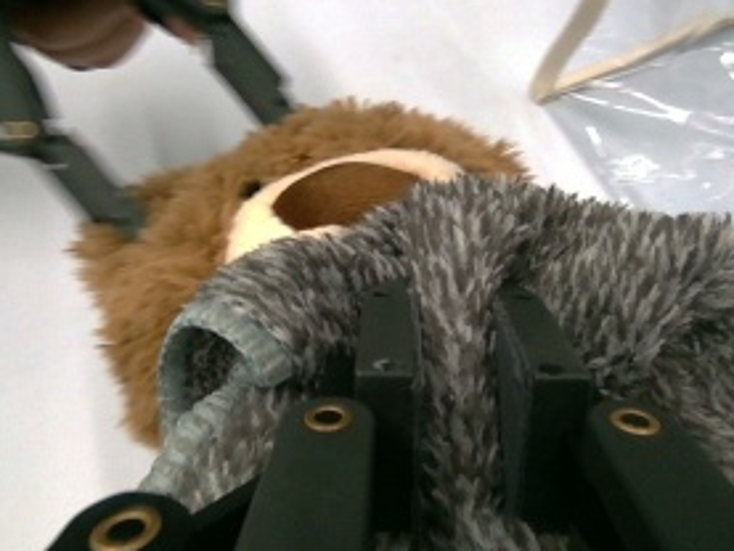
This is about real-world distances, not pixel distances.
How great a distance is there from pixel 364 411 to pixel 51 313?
247 mm

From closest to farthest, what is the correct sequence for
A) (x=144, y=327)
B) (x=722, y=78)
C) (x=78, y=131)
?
1. (x=144, y=327)
2. (x=722, y=78)
3. (x=78, y=131)

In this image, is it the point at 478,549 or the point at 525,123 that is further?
the point at 525,123

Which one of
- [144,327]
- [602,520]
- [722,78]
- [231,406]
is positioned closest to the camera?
[602,520]

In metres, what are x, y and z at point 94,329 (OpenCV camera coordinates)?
(-0.122, 0.024, 0.261)

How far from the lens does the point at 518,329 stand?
0.084 meters

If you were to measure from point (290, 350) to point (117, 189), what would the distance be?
9.7cm

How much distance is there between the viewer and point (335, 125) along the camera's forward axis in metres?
0.182

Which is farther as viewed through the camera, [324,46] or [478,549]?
[324,46]

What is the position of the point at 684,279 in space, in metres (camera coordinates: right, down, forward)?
(0.054, 0.001, 0.096)

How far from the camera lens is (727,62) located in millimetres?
291

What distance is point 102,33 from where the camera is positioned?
8.38 inches

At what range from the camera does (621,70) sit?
297 mm

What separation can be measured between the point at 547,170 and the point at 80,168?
198 mm

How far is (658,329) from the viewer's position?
0.093 m

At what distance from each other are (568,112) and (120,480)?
26.3cm

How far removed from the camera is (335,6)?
14.43 inches

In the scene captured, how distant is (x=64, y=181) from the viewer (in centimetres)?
16.1

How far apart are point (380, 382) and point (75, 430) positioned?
0.207m

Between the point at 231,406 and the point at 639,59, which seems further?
the point at 639,59

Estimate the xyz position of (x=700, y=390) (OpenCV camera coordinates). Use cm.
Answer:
(5.7, 2.0, 9.5)

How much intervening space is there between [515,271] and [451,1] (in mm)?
295

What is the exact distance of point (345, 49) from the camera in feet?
1.124
